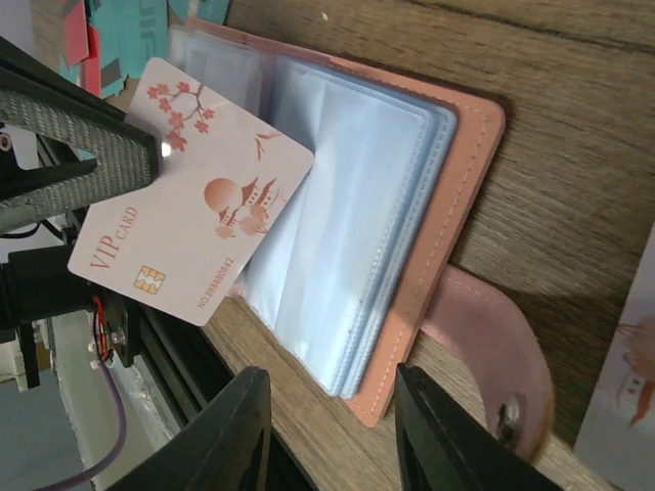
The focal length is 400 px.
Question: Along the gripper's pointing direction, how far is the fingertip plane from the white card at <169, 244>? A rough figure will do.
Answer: 52 mm

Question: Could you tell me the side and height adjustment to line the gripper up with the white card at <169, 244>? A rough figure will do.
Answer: left by 56 mm, then up by 13 mm

